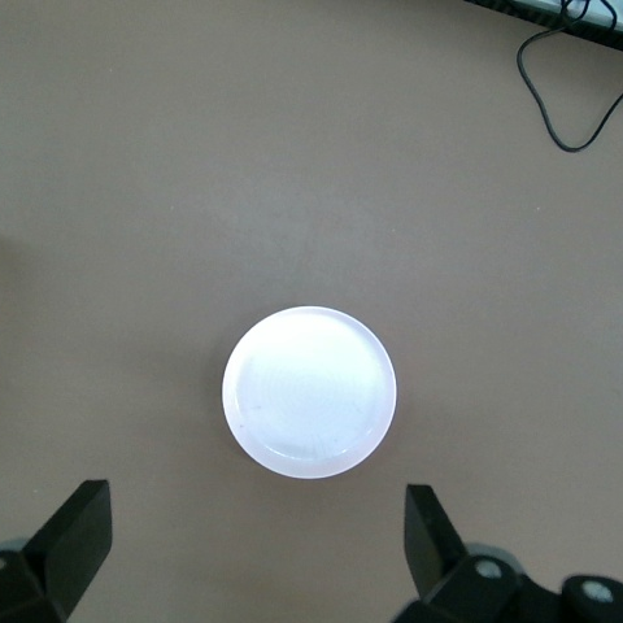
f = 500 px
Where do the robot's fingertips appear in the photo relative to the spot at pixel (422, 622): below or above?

Above.

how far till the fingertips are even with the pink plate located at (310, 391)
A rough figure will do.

~0.38 meters.

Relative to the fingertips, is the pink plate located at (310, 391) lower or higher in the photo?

Higher.

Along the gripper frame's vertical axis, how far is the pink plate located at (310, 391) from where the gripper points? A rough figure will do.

Down 0.07 meters.

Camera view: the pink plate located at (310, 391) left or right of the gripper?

Right.

